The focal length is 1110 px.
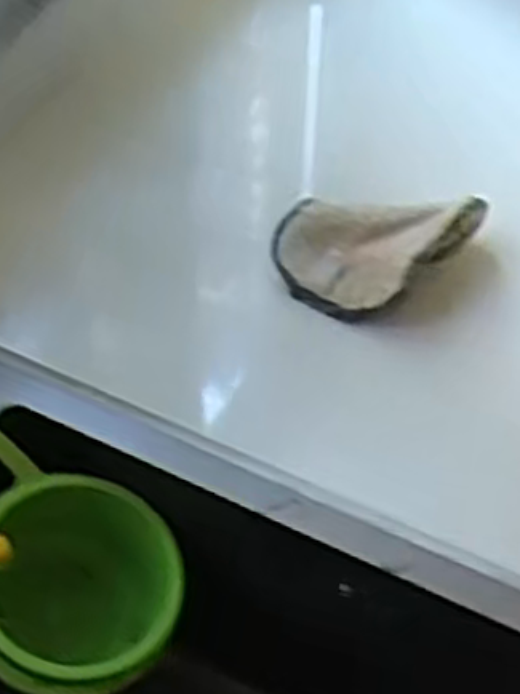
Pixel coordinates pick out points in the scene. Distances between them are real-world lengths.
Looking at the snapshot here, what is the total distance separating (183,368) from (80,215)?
143mm

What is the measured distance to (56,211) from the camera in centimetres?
76.1

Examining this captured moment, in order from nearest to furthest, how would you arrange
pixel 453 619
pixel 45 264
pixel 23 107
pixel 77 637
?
pixel 453 619 < pixel 77 637 < pixel 23 107 < pixel 45 264

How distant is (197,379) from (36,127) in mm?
228

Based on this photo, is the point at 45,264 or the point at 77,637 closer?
the point at 77,637

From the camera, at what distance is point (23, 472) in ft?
1.803

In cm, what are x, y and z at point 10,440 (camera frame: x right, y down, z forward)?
(-12.4, 4.7, 54.9)

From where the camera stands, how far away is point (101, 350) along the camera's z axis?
824 mm

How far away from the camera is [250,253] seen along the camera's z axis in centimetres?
79.1

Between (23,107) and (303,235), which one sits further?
(23,107)

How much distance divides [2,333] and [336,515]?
37.7 cm

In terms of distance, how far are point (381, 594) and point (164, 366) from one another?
1.190ft

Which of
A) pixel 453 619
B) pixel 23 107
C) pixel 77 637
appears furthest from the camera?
pixel 23 107

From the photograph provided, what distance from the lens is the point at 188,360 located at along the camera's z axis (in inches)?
32.89

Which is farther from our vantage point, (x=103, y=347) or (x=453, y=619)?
(x=103, y=347)

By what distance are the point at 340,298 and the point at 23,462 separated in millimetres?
184

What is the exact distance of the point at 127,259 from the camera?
78.7 cm

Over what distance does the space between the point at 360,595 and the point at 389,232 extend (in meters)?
0.191

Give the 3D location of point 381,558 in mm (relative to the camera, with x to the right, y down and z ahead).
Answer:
(55, 96, 498)

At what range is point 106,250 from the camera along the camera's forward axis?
783 mm

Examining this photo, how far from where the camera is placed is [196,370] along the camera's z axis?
839mm

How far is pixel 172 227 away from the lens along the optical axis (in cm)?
77.8

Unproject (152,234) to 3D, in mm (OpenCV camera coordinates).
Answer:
(-75, -79, 779)
